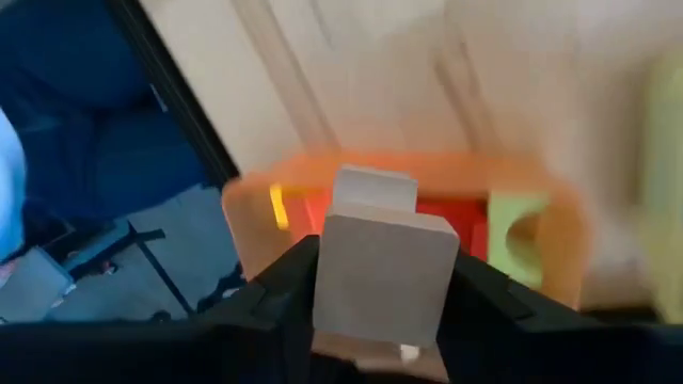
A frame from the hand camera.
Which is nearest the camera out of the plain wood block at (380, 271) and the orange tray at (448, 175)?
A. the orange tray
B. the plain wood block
B
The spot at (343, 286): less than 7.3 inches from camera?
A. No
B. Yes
B
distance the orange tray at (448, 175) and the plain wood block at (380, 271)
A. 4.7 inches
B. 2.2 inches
A
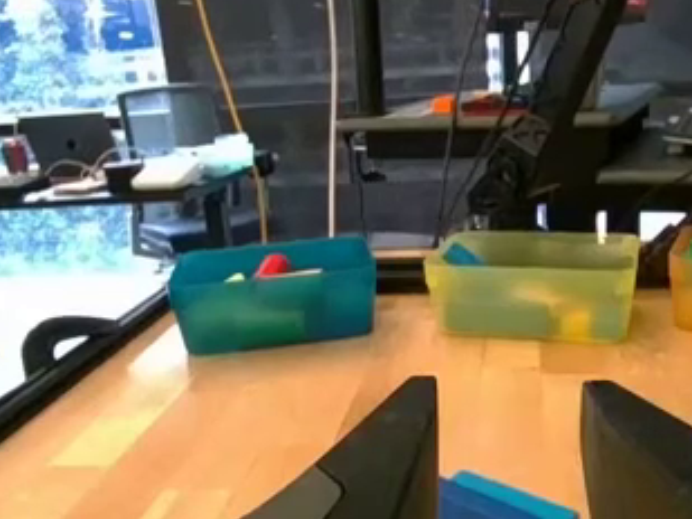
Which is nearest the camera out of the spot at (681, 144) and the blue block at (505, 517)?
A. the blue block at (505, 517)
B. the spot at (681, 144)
A
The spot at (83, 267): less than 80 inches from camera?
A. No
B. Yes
A
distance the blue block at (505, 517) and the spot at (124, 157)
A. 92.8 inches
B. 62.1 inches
A
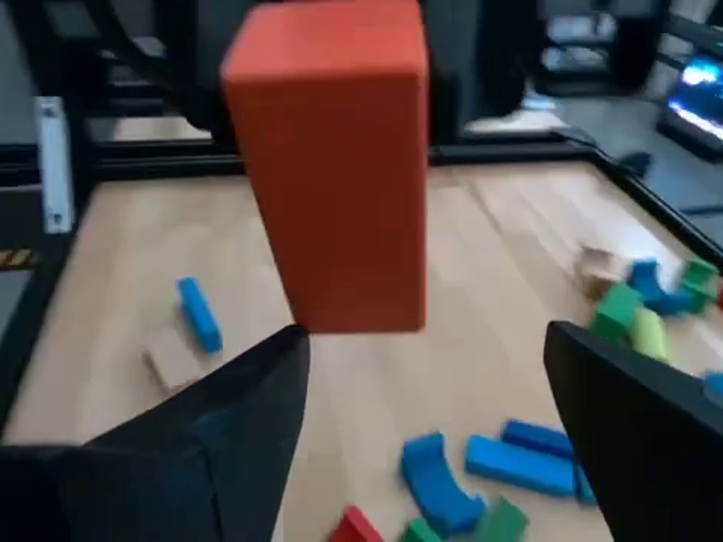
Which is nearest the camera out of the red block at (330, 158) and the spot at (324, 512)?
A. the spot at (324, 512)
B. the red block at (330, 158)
B
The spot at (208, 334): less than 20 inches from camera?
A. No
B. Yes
B
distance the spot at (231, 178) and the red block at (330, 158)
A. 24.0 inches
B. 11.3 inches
A
